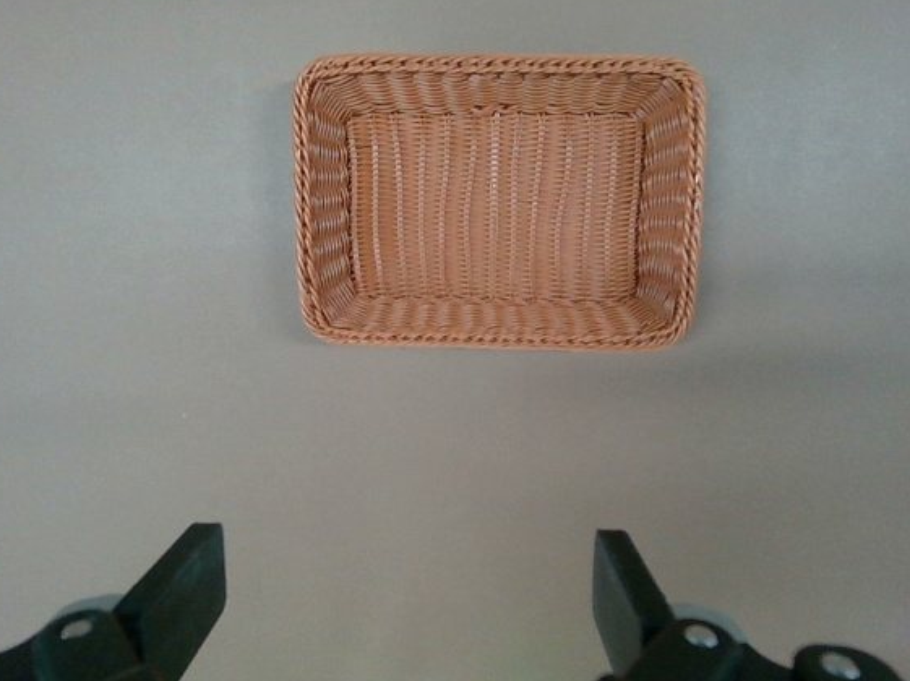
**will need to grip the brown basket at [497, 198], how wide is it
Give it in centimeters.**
Something like 34.3cm.

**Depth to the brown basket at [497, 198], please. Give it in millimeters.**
It's 592mm away.

